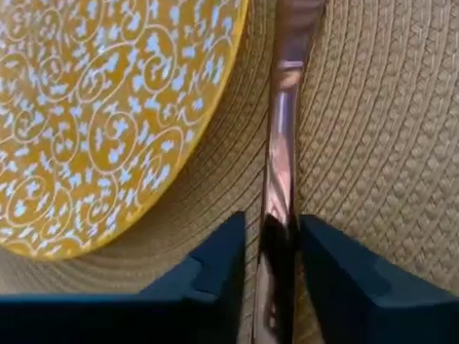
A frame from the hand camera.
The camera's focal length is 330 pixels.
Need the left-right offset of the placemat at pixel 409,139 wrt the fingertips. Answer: right: 3.8 centimetres
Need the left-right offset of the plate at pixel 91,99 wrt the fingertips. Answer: left: 8.5 centimetres
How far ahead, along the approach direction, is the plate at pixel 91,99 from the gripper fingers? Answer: 6.9 centimetres
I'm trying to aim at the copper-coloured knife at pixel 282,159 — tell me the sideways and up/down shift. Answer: right: 0.2 centimetres, then up: 2.2 centimetres
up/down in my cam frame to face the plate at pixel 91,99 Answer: up
